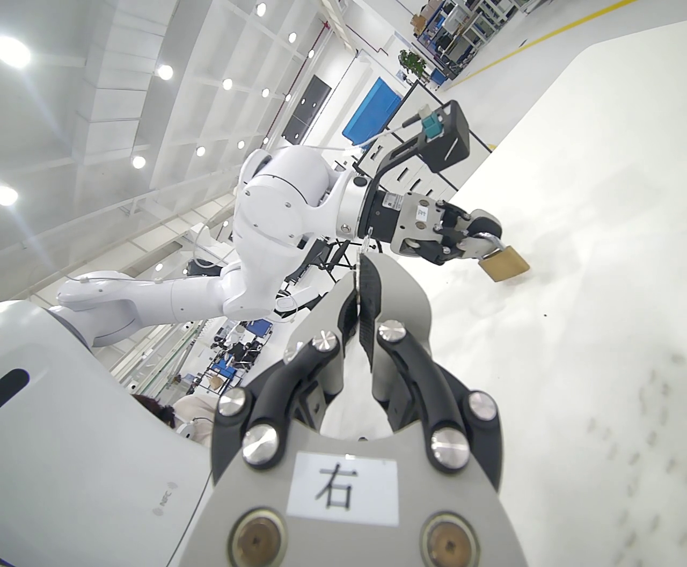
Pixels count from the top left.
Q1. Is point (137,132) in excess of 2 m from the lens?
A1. yes

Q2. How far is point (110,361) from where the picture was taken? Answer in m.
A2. 3.92 m

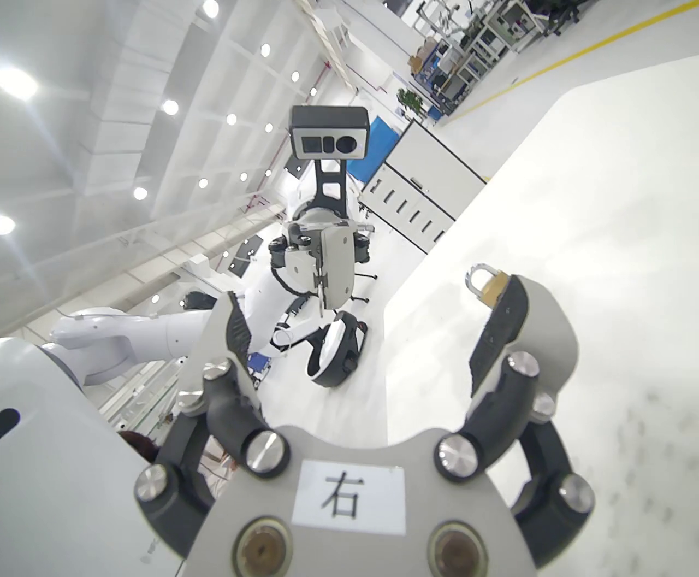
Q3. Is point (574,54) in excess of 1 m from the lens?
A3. yes

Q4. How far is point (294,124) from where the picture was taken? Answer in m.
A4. 0.21 m

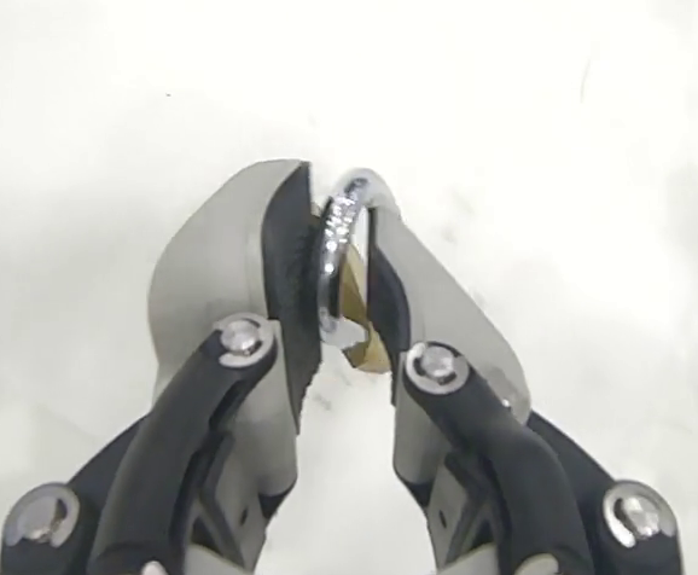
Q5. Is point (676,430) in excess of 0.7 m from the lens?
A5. no

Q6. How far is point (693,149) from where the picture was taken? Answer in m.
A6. 0.28 m

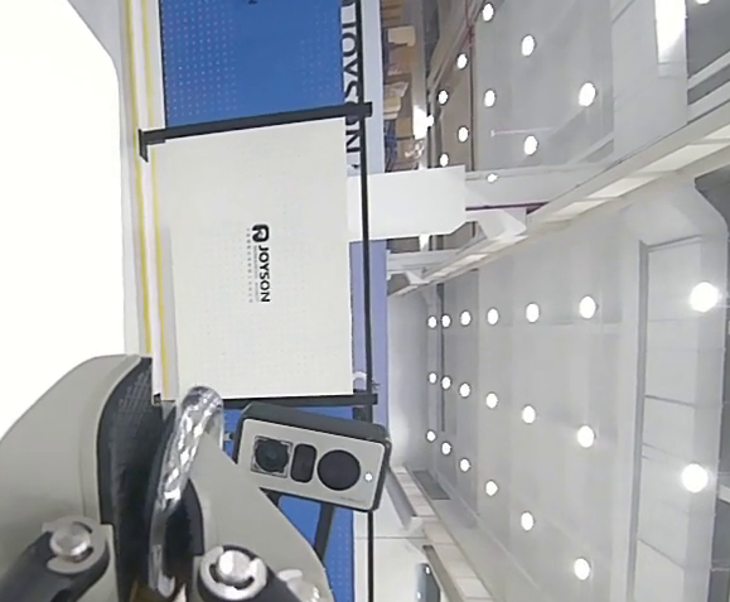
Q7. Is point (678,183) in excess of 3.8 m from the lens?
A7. yes

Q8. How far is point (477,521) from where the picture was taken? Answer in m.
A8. 8.56 m

